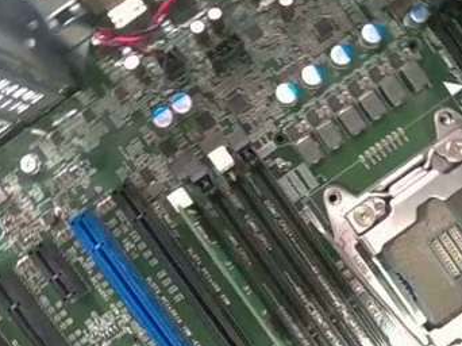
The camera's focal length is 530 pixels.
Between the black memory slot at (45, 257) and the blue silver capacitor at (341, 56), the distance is 14.0 centimeters.
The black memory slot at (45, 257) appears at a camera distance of 20.6 centimeters.
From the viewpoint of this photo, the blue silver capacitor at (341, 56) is 20.8 centimeters away.
